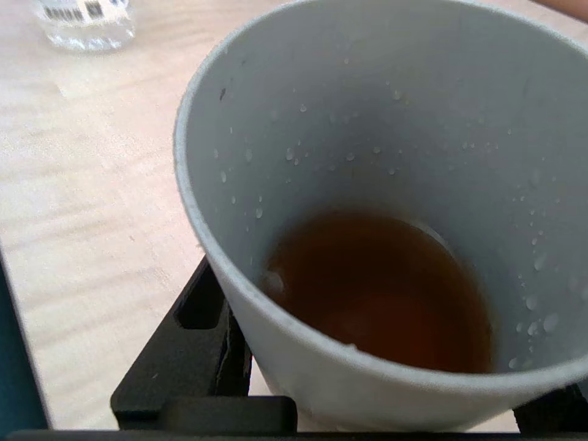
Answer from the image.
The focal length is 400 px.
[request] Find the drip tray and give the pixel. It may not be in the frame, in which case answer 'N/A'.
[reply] N/A
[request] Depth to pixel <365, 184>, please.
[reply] 10.0 cm
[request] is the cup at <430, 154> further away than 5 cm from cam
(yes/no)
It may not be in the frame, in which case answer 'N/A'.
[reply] yes
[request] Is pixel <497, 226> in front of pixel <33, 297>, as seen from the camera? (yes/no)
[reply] yes
